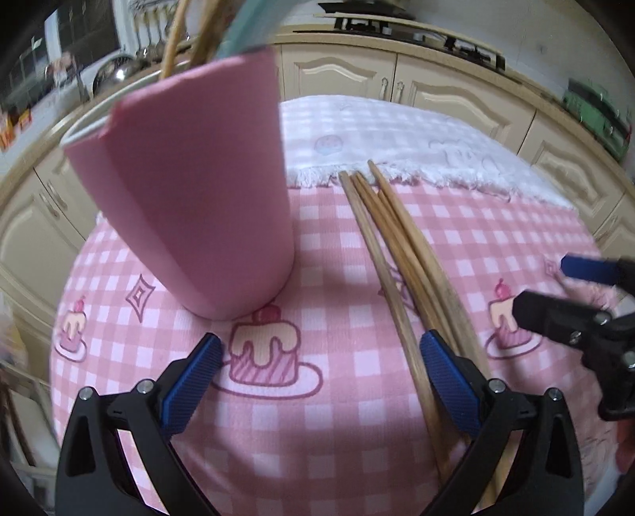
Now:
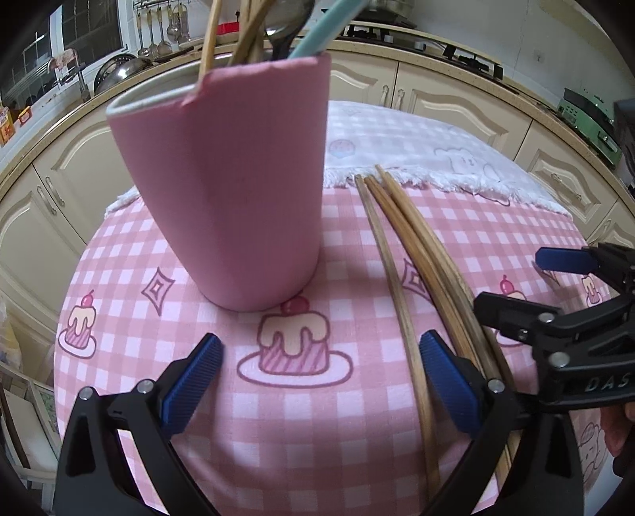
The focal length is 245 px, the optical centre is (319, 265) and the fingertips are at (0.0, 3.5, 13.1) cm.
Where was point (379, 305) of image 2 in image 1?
[356, 313]
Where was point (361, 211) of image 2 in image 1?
[345, 211]
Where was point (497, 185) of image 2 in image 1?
[495, 179]
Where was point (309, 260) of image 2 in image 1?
[279, 267]
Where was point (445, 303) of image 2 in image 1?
[430, 311]
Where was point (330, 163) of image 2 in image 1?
[314, 161]
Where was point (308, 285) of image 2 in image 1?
[281, 292]
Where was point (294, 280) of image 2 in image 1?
[264, 288]
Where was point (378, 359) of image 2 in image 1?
[350, 372]
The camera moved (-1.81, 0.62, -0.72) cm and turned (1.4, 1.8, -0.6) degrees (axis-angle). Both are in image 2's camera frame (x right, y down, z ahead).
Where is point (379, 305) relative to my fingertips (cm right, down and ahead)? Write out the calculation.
Match in image 1: (356, 313)
Lens distortion: small
Corrected for the turn = (356, 313) rotated by (-1.4, -1.8, 0.6) degrees = (348, 319)
Shift in x = 348 - 379 = -31 px
Pixels from centre = 348 - 319 = 29 px
Depth = (focal length · move right - pixels from centre · move ahead) / shift = (245 · (-1.81) - 29 · (-0.72)) / (-31) = (-443.45 - (-20.88)) / (-31) = -422.57 / (-31) = 13.6 cm
Right of the camera = (x - centre x) · depth / focal length = (379 - 319) · 13.6 / 245 = 3.3 cm
Down from the camera = (y - centre y) · depth / focal length = (305 - 265) · 13.6 / 245 = 2.2 cm
Offset = (right, down, depth) - fingertips = (3.3, 2.2, 13.6) - (0.0, 3.5, 13.1) = (3.3, -1.3, 0.5) cm
Would the fingertips close on that exact spot? maybe
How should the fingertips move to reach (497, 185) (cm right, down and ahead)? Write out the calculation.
Match in image 1: (495, 179)
Lens distortion: too large to triangulate
Estimated depth ≈ 18.9 cm
Right of the camera ≈ 17.8 cm
Down from the camera ≈ -8.0 cm
Offset = (right, down, depth) - fingertips = (17.8, -8.0, 18.9) - (0.0, 3.5, 13.1) = (17.8, -11.5, 5.8) cm
Would the fingertips close on that exact spot? no
